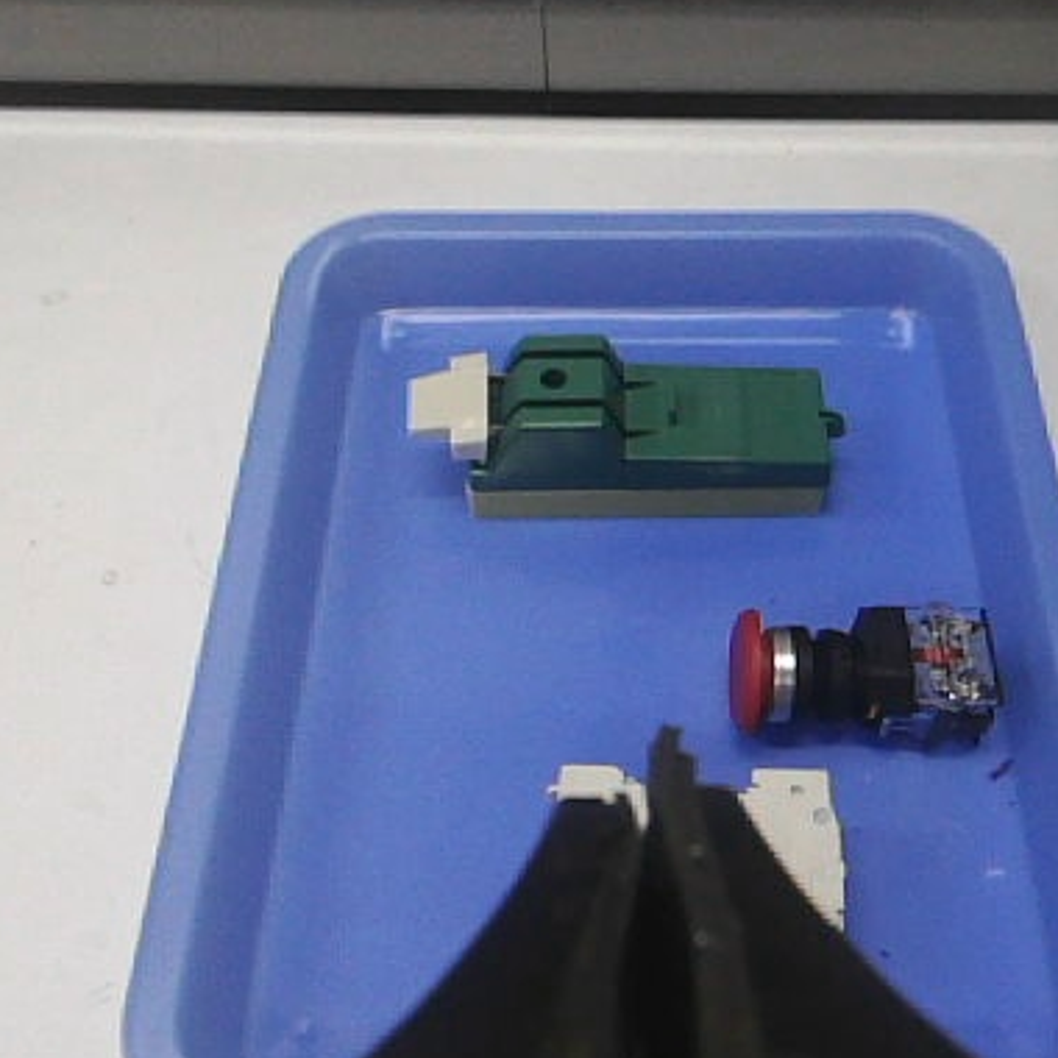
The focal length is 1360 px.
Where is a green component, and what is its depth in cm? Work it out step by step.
Position in the image: (599, 435)
Opposite edges: (491, 425), (842, 425)
Apparent size = 842 − 491 = 351 px
True size ≈ 11.5 cm
Depth = focal length × true size ÷ apparent size = 1360 × 11.5 ÷ 351 = 44.6 cm
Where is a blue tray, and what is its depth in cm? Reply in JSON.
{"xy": [407, 658], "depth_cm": 42.7}
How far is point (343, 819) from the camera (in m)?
0.396
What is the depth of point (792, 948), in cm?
8.7
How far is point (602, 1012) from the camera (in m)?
0.083
